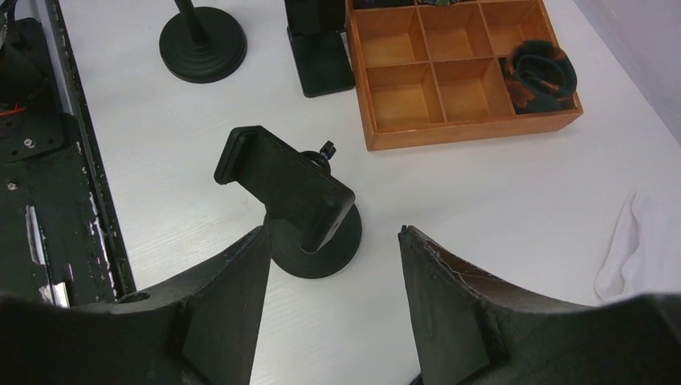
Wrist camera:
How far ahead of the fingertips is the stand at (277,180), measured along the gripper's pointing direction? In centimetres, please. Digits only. 4.4
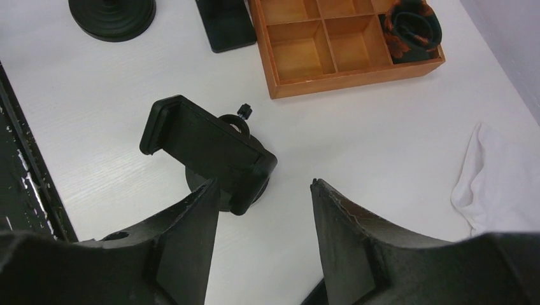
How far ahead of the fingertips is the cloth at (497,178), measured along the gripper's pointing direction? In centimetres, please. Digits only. 15.5
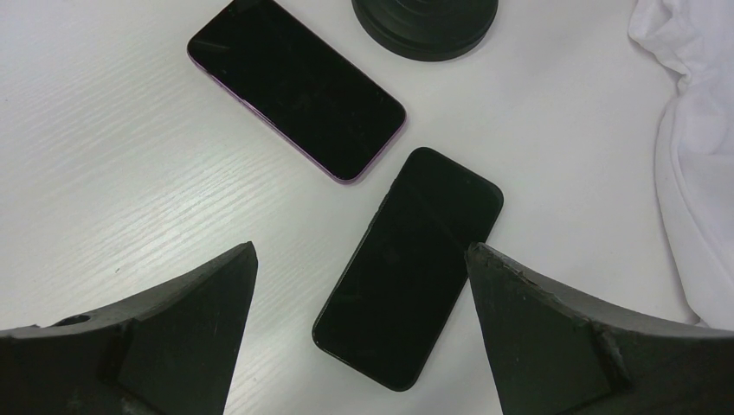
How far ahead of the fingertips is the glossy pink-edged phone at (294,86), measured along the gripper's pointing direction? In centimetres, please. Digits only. 14.1
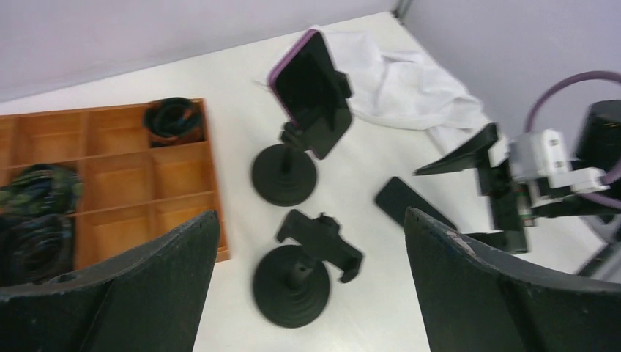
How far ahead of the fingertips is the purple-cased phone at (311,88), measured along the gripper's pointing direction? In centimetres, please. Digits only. 18.2
